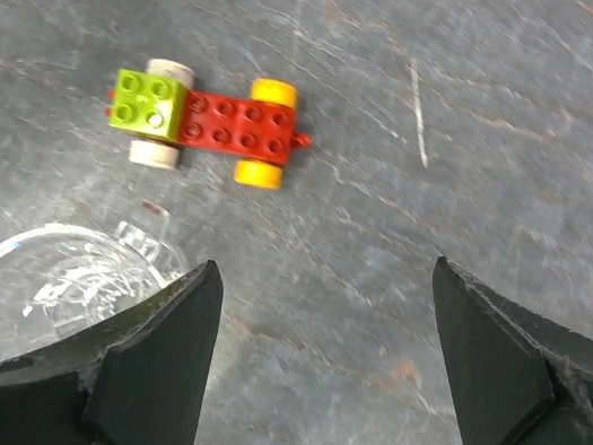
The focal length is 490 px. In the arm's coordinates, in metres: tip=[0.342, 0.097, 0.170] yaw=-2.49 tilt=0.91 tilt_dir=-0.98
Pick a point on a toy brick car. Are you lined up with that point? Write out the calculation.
Toy brick car: at (176, 116)
Where the gripper would land if lowered straight down: (312, 248)
Offset right in the picture ~ -0.076 m
Offset up in the picture ~ 0.075 m
Picture right, in the arm's axes = (cos(yaw), sin(yaw)) = (cos(-2.49), sin(-2.49)) = (-0.795, -0.606)
Picture up, in the arm's axes = (-sin(yaw), cos(yaw)) = (0.606, -0.795)
Move = offset right * picture right + offset up * picture up = -0.076 * (-0.795, -0.606) + 0.075 * (0.606, -0.795) = (0.106, -0.014) m
New position = tip + move = (0.342, 0.097) + (0.106, -0.014) = (0.448, 0.083) m
Length of the move = sqrt(0.106**2 + (-0.014)**2) = 0.107 m
Lined up (within 0.02 m)? 0.107 >= 0.02, so no
